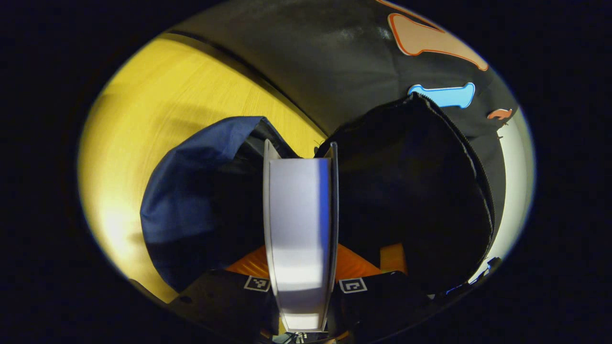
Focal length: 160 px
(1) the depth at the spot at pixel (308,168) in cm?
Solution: 7.5 centimeters
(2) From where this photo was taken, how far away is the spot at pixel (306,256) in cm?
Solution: 7.0 centimeters
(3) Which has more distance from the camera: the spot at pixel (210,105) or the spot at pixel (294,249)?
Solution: the spot at pixel (210,105)
